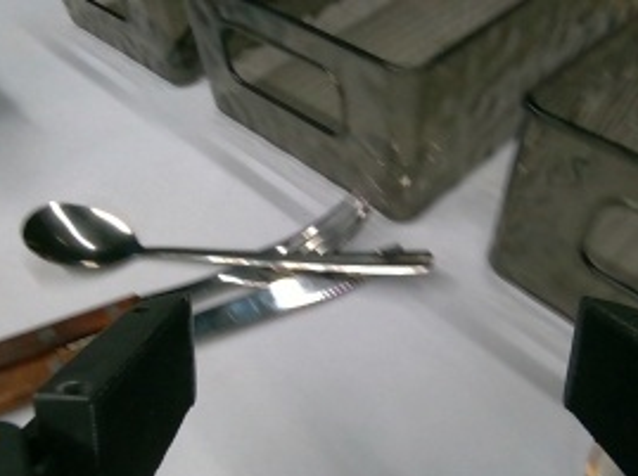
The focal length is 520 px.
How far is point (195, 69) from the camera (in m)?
0.32
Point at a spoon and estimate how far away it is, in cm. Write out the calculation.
Pixel: (77, 235)
Edge pixels: (24, 228), (391, 274)
Size in the image = √((391 - 24)² + (274 - 228)²) = 370 px
Physical size ≈ 16.5 cm
Depth = focal length × physical size / size in the image = 520 × 16.5 / 370 = 23.2 cm
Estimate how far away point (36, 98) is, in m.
0.33
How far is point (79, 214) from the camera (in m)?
0.24
